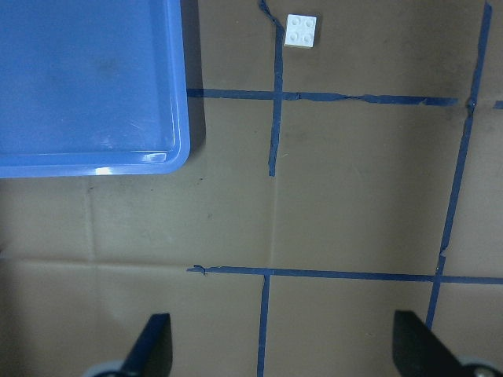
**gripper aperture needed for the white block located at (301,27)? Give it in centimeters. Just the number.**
3.3

